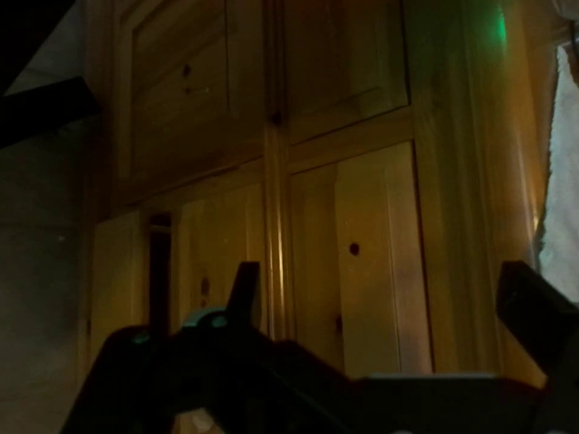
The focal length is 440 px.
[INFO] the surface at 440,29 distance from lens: 14.1 in
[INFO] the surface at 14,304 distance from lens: 31.8 in
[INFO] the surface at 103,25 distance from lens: 36.4 in
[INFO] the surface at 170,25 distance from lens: 29.2 in
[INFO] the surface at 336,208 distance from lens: 17.1 in
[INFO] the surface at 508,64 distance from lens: 11.5 in
